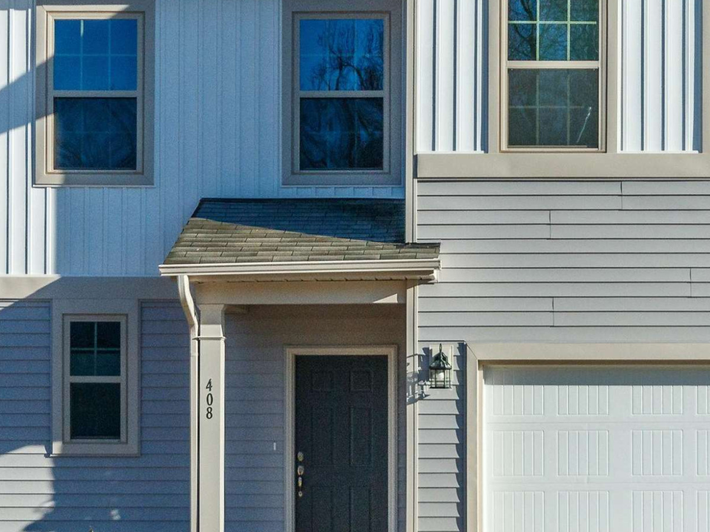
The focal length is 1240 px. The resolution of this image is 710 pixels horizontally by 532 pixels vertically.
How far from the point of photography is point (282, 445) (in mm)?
11349

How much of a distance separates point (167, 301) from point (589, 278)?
3.87m

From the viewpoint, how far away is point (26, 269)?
11.7m

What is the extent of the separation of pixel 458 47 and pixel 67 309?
4343 millimetres

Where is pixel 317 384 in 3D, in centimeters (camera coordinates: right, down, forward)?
(-32, 106, 1142)

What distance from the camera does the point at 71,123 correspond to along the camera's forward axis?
11702 millimetres

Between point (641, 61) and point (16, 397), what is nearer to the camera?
point (641, 61)

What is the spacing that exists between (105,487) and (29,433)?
2.82 feet

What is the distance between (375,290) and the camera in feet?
33.6

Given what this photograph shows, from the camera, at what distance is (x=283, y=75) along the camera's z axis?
37.4 feet

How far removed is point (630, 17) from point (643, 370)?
2.94m

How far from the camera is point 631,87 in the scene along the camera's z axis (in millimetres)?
9980

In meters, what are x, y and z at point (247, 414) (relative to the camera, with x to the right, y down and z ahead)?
(-0.94, 1.31, 11.38)

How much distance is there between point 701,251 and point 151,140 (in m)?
5.04

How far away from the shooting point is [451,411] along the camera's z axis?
1021 cm

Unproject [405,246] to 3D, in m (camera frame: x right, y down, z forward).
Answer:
(0.42, -0.17, 10.18)

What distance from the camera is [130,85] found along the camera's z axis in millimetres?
11637

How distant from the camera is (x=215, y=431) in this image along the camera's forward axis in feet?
34.2

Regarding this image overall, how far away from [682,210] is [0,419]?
6386mm
